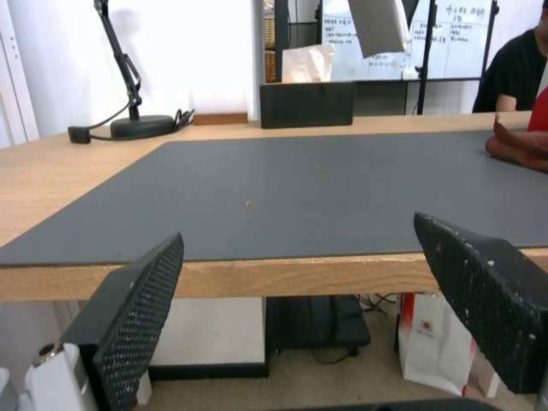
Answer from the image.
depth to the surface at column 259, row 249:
226 millimeters
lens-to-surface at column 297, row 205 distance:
291 millimeters
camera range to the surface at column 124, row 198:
328 millimeters
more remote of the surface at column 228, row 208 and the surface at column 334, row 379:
The surface at column 334, row 379
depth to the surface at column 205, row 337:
1030 millimeters
